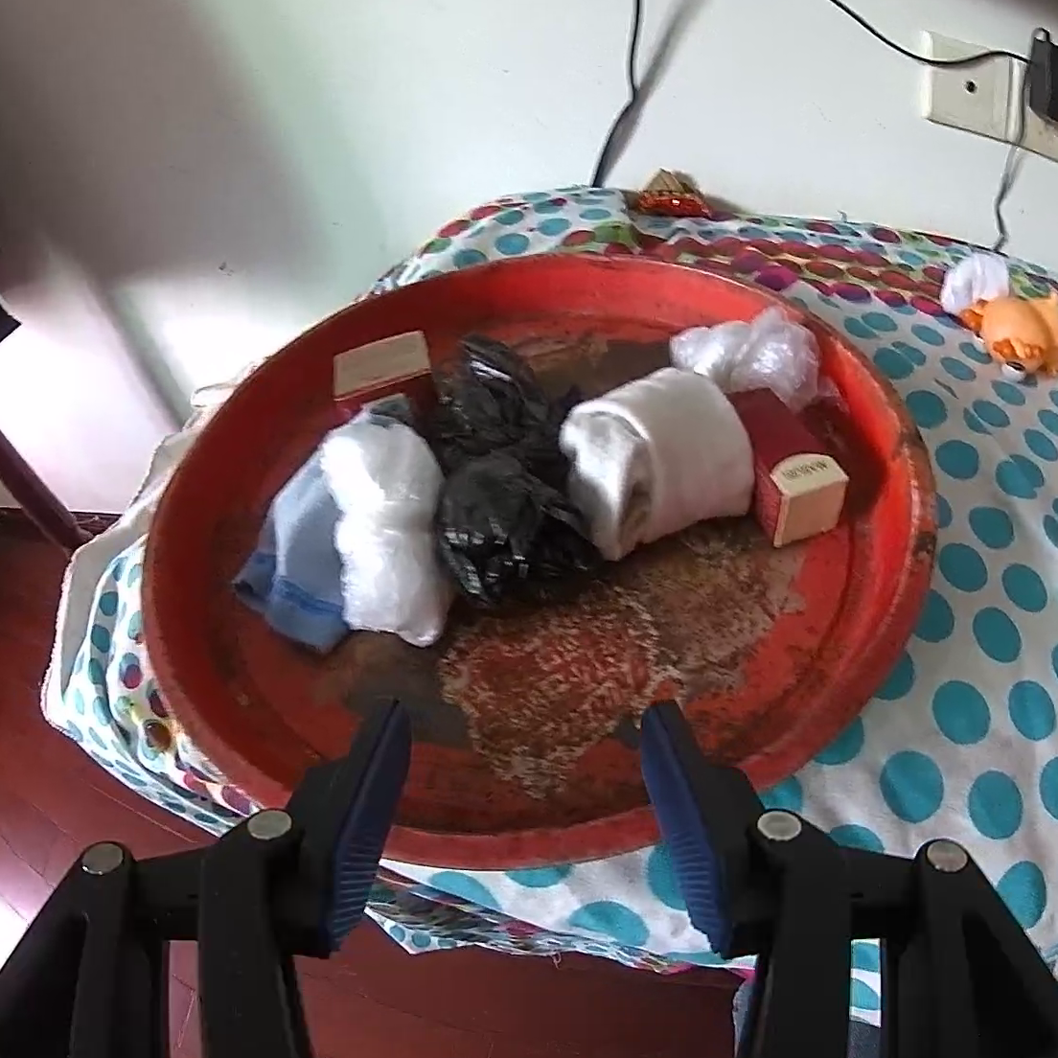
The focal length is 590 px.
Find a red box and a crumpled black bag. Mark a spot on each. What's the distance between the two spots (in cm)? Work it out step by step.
Red box: pixel (797, 476), depth ≈ 19.4 cm
Crumpled black bag: pixel (504, 487), depth ≈ 19.8 cm
Gap across the image ≈ 10.5 cm
Depth gap = 19.8 - 19.4 = 0.4 cm
Straight-line distance = √(gap across the image² + depth gap²) = √(10.5² + 0.4²) = 10.5 cm
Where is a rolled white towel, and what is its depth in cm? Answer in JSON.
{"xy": [656, 466], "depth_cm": 19.3}
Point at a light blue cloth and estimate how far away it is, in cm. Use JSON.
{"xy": [288, 563], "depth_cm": 21.0}
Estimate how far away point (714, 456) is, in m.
0.201
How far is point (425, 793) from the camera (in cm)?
17.5
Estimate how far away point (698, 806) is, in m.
0.081
